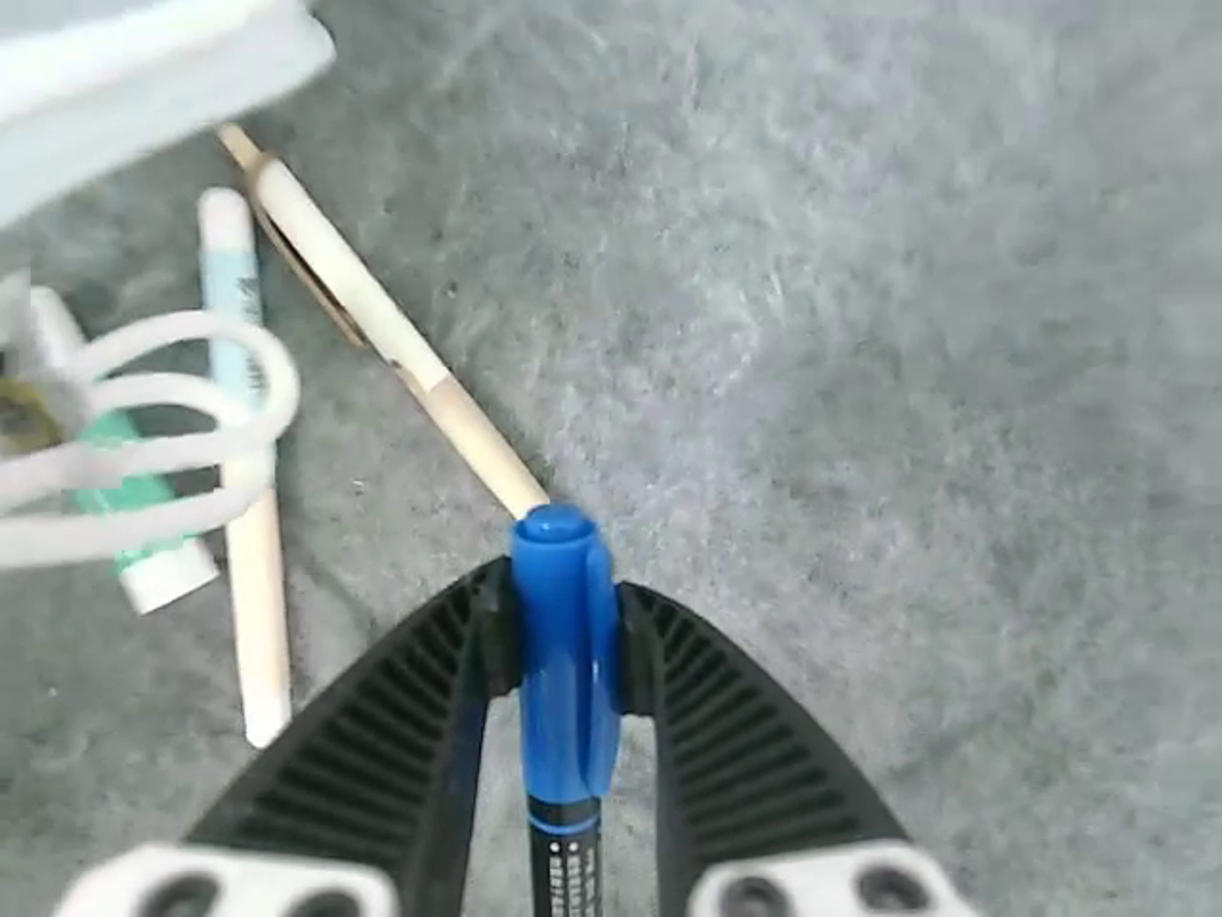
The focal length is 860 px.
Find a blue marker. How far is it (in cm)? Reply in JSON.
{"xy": [562, 562], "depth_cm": 11.9}
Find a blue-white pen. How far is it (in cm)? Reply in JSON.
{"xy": [226, 228], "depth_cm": 21.2}
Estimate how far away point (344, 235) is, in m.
0.220
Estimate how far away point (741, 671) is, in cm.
10.7
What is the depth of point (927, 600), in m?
0.245
